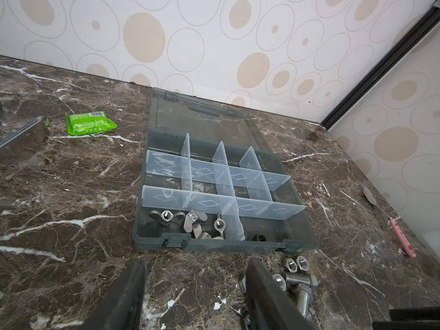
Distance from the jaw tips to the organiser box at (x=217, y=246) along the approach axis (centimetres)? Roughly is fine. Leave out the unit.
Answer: 13
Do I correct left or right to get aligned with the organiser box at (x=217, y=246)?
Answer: right
